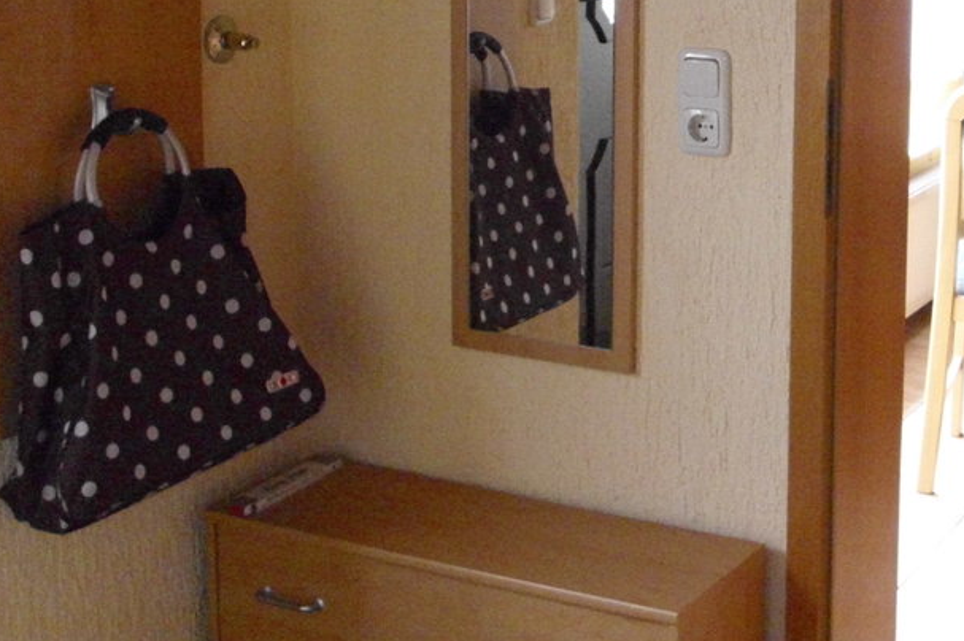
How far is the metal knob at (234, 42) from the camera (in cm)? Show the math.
Endpoints: (201, 39), (259, 39)
True span: about 8.3 cm
Span in pixels = 259 - 201 = 58 px
Focal length: about 1930 px
Depth = focal length * true span / span in pixels = 1930 * 8.3 / 58 = 276.2 cm
